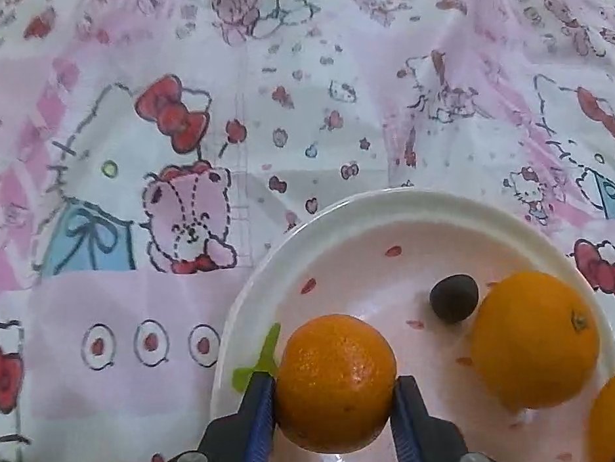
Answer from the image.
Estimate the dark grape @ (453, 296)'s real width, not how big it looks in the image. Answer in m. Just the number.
0.024

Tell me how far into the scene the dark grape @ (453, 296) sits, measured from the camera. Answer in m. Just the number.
0.179

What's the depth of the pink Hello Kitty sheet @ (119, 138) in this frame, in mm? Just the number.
182

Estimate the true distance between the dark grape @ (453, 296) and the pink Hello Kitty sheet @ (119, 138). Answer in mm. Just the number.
187

